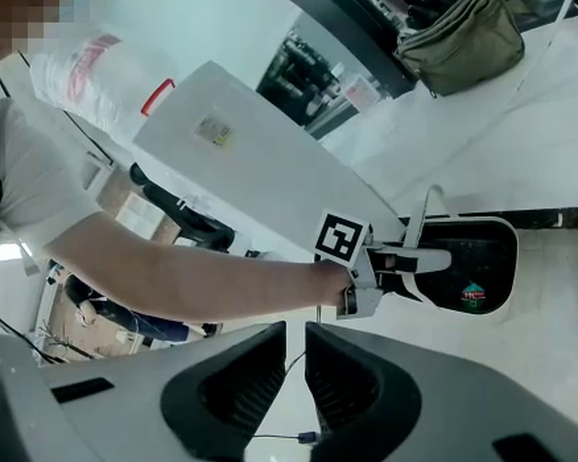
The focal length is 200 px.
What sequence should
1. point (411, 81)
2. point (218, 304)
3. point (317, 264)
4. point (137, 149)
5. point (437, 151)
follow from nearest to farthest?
point (218, 304), point (317, 264), point (137, 149), point (437, 151), point (411, 81)

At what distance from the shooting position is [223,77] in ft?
1.27

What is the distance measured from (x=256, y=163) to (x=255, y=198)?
81 millimetres

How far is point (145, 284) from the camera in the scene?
21.5 centimetres

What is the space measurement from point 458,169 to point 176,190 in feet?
2.31

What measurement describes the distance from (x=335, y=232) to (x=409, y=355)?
0.663ft

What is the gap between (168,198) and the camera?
1248 millimetres

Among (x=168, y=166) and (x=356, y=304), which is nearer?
(x=356, y=304)

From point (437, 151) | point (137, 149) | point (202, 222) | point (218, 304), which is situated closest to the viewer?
point (218, 304)

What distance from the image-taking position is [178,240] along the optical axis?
1.69 m

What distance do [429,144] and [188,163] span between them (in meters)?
0.52

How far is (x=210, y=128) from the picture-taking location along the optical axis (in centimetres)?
37.8

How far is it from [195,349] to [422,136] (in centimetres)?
53.0

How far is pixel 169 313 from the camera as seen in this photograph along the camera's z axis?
227 mm

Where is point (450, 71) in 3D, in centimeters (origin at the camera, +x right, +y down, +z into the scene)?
(31.4, -31.3, 25.7)

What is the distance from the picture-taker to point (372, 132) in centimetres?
53.1

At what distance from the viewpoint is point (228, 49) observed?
65.8cm

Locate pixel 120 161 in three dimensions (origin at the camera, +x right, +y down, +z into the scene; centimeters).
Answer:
(-273.8, -111.3, 259.8)

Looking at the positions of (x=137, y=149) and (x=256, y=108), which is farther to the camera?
(x=256, y=108)

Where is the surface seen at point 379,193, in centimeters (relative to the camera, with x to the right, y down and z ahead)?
(29.2, -12.2, 60.0)

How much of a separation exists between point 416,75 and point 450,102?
98mm

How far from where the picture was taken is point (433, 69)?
275 mm
